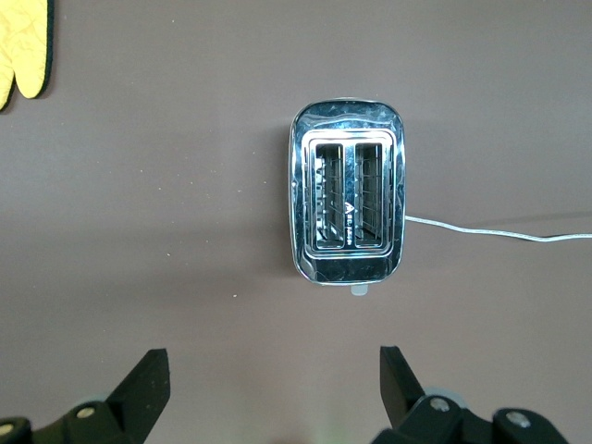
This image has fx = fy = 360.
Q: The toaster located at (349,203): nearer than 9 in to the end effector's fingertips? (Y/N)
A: N.
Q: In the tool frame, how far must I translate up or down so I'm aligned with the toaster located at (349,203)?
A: 1.9 in up.
